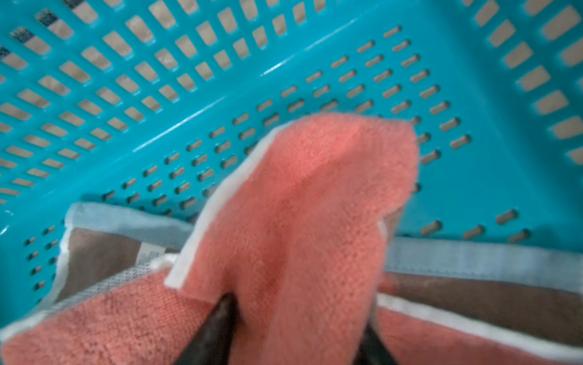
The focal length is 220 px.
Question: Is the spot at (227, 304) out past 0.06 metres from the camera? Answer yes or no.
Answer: Yes

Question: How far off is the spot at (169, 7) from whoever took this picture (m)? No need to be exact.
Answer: About 0.08 metres

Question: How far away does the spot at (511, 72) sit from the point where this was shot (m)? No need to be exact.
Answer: About 0.09 metres

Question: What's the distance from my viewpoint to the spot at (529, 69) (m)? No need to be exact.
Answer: About 0.09 metres

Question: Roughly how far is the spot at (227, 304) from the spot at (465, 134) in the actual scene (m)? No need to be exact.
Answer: About 0.13 metres

